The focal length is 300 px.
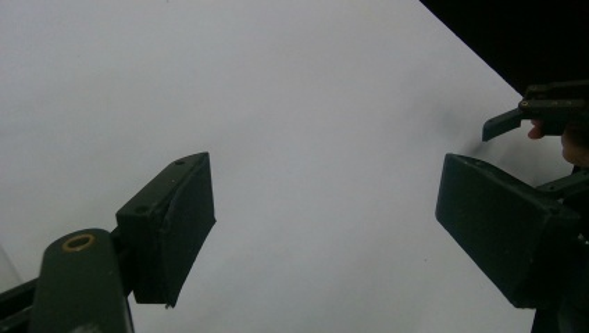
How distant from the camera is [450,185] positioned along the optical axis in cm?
9.8

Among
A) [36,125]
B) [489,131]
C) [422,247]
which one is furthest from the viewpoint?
[489,131]

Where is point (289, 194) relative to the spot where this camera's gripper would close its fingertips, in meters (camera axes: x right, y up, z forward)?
(-0.014, -0.020, 0.128)

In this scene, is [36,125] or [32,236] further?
[36,125]

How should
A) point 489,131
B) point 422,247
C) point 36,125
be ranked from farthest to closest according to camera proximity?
1. point 489,131
2. point 422,247
3. point 36,125

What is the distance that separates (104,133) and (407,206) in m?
0.255

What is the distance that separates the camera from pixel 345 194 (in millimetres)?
259

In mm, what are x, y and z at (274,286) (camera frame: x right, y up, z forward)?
(-14, -82, 205)

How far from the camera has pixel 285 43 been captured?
31.4 centimetres

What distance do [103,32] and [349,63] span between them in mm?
237

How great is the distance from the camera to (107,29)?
0.807 ft

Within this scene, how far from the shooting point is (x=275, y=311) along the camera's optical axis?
199 millimetres

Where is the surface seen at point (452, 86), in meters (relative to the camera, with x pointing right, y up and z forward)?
(0.206, 0.105, 0.393)

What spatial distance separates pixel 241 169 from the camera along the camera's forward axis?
234mm

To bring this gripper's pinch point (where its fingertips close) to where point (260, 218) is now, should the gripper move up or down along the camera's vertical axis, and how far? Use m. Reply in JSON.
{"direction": "down", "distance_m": 0.036}

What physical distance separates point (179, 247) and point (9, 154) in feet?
0.602

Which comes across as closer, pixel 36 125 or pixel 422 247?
pixel 36 125

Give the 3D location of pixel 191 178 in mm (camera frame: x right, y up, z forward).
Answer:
(-29, -3, 84)

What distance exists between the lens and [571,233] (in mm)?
67

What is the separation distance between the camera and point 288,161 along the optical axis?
0.829ft

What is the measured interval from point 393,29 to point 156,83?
315mm

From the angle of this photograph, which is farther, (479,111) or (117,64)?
(479,111)

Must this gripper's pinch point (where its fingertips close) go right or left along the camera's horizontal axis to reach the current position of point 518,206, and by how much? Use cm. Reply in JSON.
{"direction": "right", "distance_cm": 4.6}

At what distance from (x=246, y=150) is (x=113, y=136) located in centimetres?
9.5

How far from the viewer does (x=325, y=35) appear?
0.344m

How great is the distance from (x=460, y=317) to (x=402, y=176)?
0.418 ft

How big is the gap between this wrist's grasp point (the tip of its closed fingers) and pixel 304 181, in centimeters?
13.9
